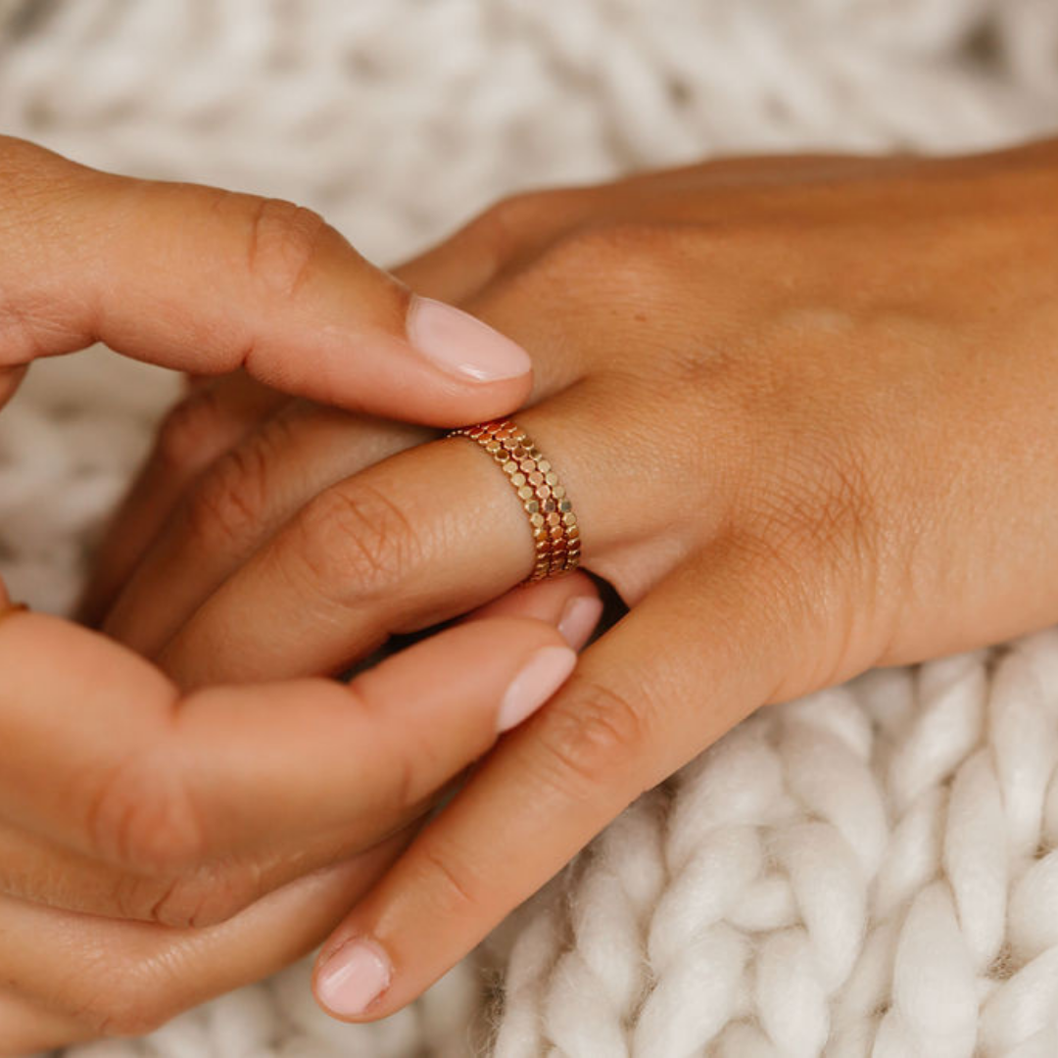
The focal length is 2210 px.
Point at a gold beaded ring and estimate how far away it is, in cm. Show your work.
Position in the image: (533, 495)
Opposite edges: (493, 421), (571, 571)
Span in the image = sqrt((571 - 493)^2 + (571 - 421)^2) = 169 px
Actual span: about 1.8 cm
Distance from the camera = focal length * actual span / span in the image = 2210 * 1.8 / 169 = 23.5 cm
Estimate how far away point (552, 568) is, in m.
0.238
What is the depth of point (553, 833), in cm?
22.2
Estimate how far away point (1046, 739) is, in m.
0.240
